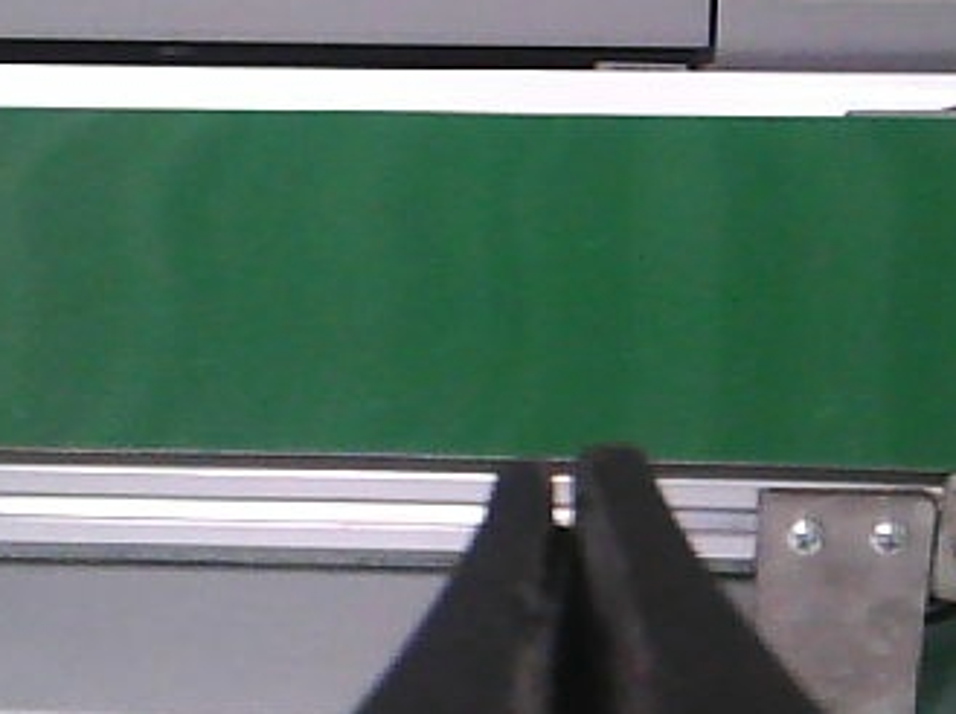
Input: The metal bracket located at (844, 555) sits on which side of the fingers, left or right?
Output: Right, I think.
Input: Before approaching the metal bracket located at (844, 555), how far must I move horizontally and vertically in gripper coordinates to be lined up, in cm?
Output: Go 5.1 cm to the right and 9.5 cm down.
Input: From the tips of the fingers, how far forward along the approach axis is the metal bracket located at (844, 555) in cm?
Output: 13.6 cm or so.
